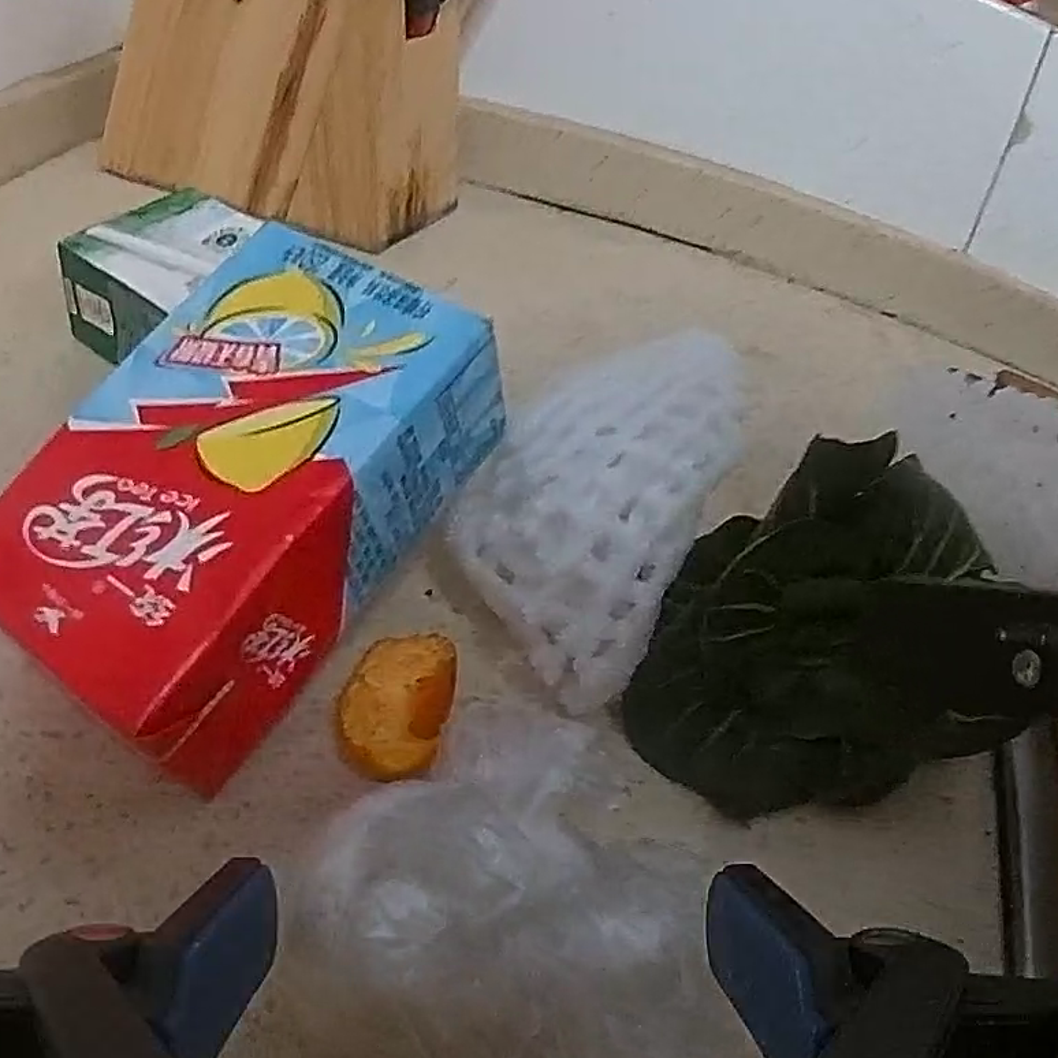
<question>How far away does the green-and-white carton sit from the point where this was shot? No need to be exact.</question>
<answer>27 cm</answer>
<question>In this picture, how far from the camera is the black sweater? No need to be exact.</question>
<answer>No black sweater visible</answer>
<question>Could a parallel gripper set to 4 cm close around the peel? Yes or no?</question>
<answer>Yes</answer>
